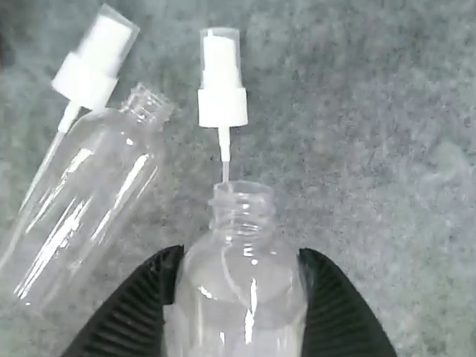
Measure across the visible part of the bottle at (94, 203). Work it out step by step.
True size ≈ 4.7 cm
Edges: (45, 170), (122, 222)
Apparent size = √((122 - 45)² + (222 - 170)²) = 93 px
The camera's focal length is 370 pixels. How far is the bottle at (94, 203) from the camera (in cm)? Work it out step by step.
Distance from the camera = focal length × true size / apparent size = 370 × 4.7 / 93 = 18.7 cm
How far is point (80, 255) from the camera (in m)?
0.209
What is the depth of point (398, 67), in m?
0.188
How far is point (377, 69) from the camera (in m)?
0.188
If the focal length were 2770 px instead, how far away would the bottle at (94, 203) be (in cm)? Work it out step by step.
Distance from the camera = focal length × true size / apparent size = 2770 × 4.7 / 93 = 140.0 cm
